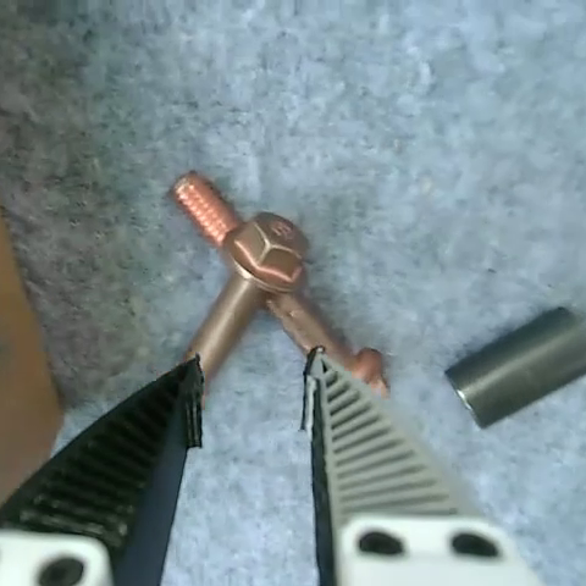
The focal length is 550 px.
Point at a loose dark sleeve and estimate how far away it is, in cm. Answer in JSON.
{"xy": [524, 365], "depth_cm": 13.9}
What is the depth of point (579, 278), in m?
0.143
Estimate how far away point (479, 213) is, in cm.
13.7
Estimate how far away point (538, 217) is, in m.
0.137
